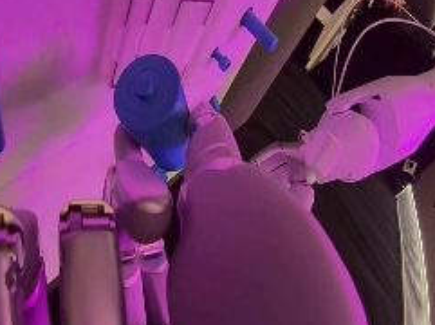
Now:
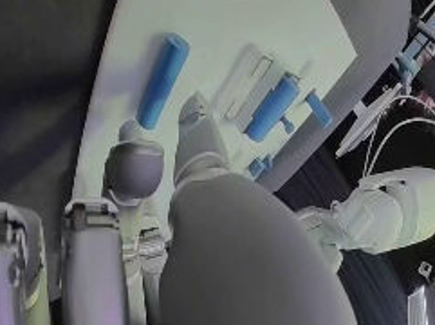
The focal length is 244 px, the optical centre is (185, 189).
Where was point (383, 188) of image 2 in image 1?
[355, 107]
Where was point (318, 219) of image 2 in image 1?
[283, 156]
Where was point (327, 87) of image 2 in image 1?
[271, 2]
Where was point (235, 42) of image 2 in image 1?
out of view
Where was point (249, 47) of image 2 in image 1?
out of view
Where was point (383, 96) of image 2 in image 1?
out of view
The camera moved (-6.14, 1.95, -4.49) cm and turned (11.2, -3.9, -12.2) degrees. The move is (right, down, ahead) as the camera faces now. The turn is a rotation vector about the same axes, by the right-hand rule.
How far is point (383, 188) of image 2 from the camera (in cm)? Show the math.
Same point in image 1: (355, 107)
Lens distortion: too large to triangulate
Estimated depth ≈ 35.6 cm
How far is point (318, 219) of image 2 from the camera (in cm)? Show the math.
Same point in image 1: (283, 156)
Lens distortion: too large to triangulate
Estimated depth ≈ 41.3 cm
